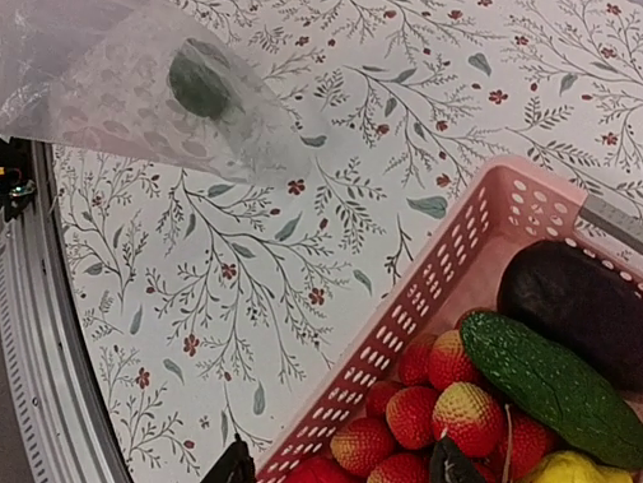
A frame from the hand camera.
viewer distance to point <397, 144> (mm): 369
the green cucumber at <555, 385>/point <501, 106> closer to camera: green cucumber at <555, 385>
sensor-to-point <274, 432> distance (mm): 310
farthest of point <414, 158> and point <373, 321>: point <414, 158>
